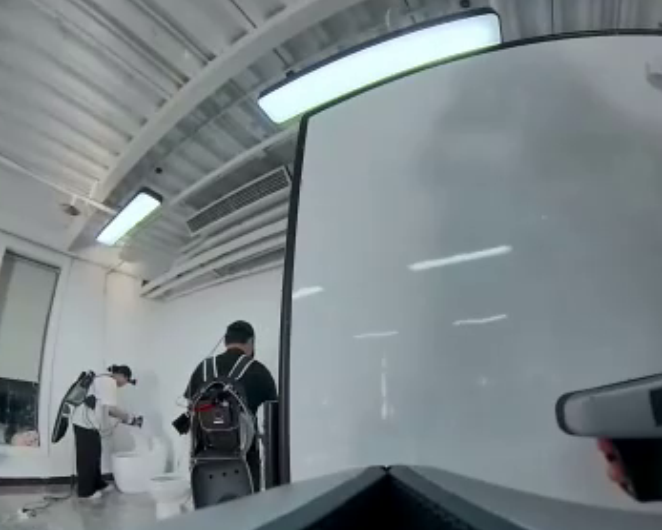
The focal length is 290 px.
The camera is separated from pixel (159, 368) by 322.0 cm.
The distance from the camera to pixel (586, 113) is 28.6 cm.
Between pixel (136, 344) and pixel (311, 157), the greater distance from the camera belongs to pixel (136, 344).
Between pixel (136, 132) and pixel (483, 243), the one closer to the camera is pixel (483, 243).
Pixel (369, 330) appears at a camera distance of 35.0 cm.
